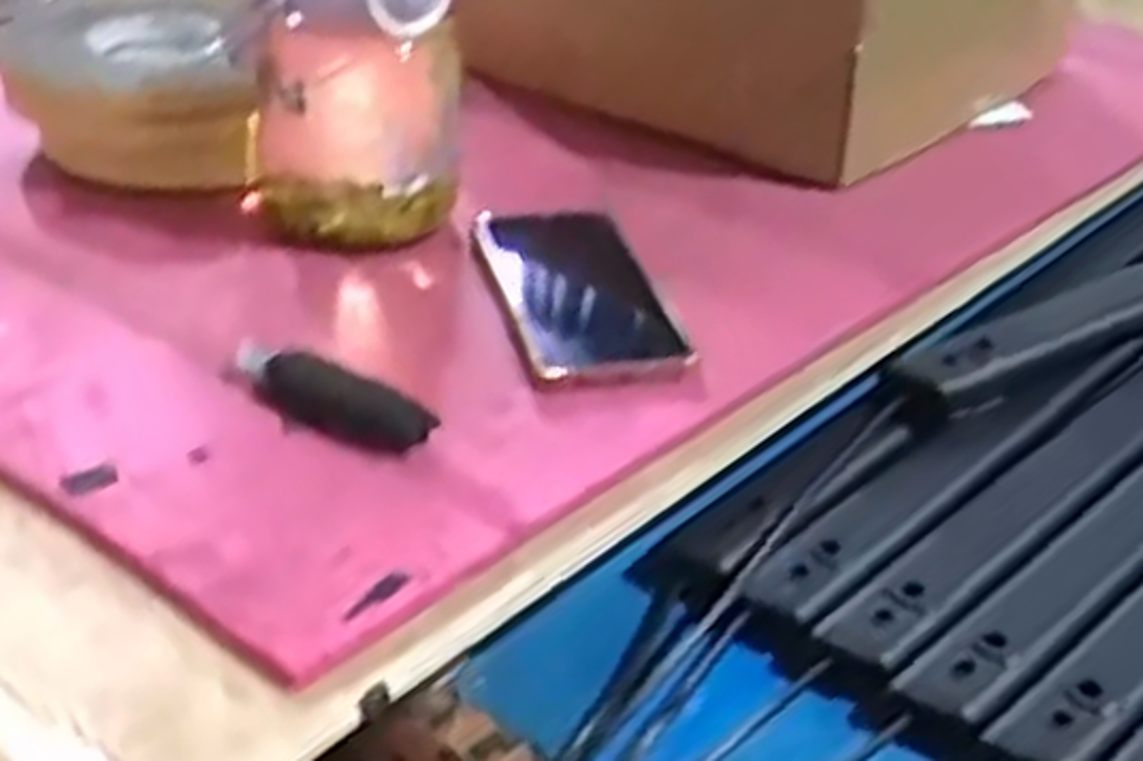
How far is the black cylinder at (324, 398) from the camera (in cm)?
68.2
